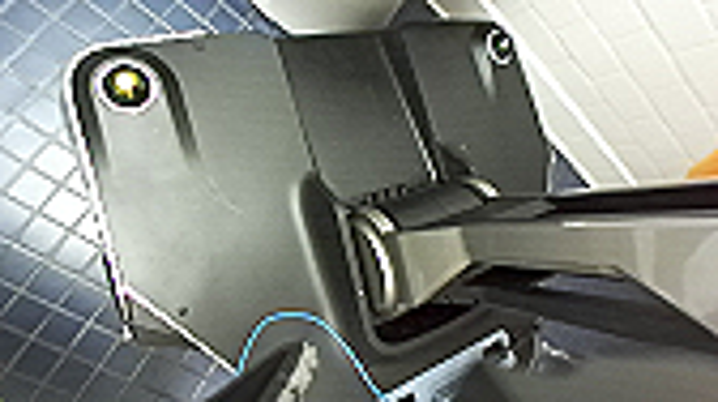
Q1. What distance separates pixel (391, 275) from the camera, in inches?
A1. 15.0 inches

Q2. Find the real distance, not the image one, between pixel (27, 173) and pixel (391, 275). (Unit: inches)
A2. 22.7 inches

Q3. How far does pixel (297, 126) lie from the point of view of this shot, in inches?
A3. 18.1 inches

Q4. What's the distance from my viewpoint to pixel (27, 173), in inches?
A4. 22.6 inches

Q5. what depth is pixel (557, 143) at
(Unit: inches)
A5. 44.4 inches

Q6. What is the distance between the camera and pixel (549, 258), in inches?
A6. 9.8 inches

